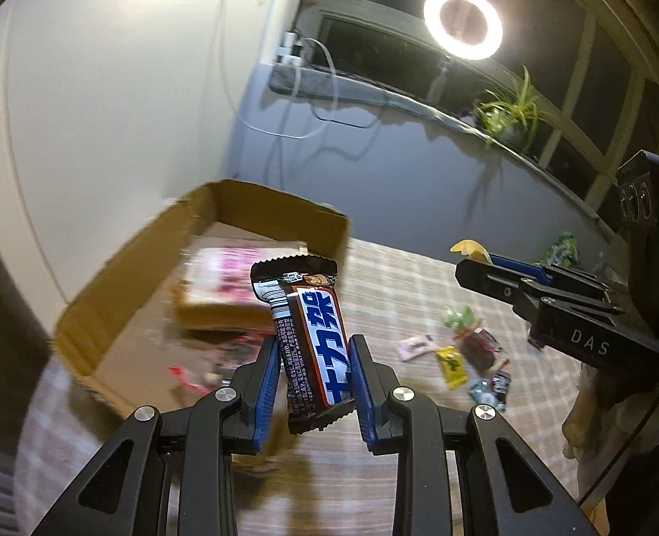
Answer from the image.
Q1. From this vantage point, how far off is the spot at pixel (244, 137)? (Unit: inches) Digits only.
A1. 26.3

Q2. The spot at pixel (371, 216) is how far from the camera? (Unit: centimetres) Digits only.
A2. 81.5

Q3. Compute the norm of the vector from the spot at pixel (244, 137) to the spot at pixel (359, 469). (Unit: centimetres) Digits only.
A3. 76.0

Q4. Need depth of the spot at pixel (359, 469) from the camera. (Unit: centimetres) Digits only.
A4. 16.4

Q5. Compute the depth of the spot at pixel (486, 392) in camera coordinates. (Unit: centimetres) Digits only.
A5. 23.7

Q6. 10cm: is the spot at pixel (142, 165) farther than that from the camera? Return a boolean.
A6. True

